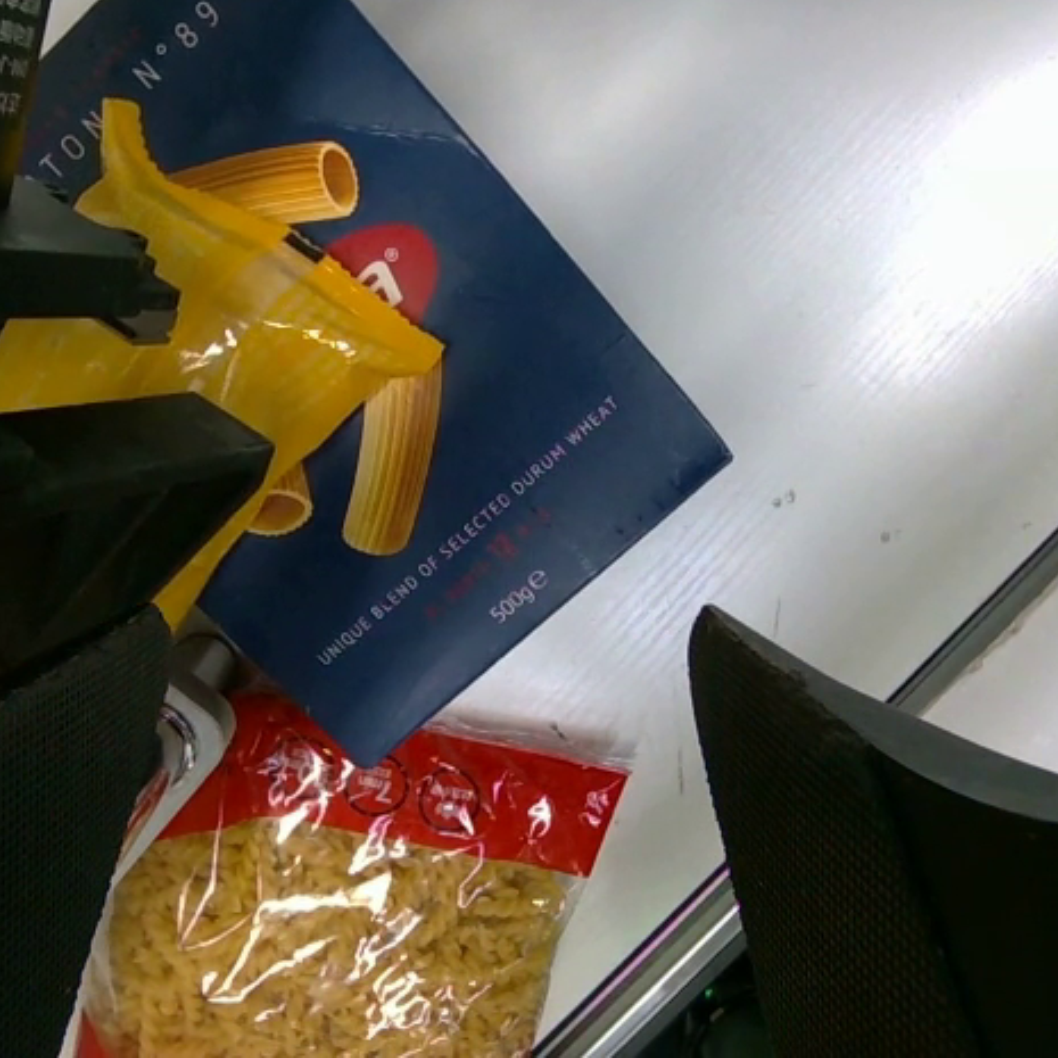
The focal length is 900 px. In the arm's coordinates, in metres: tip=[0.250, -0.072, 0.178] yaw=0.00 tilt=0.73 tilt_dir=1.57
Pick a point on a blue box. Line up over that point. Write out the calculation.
Blue box: pixel (483, 444)
Spot straight below the gripper: (440, 530)
Gap right in the image ≈ 0.011 m
Gap up in the image ≈ 0.023 m
Image right, in the arm's axes = (cos(yaw), sin(yaw)) = (cos(0.00), sin(0.00)) = (1.000, 0.000)
Image up, in the arm's axes = (-sin(yaw), cos(yaw)) = (0.000, 1.000)
Move = gap right · image right + gap up · image up = 0.011 · (1.000, 0.000) + 0.023 · (0.000, 1.000) = (0.011, 0.023) m
Target = tip + move = (0.250, -0.072) + (0.011, 0.023) = (0.261, -0.049) m
Length of the move = √(0.011² + 0.023²) = 0.025 m
Lined up to begin with (within 0.02 m)? 0.025 ≥ 0.02, so no
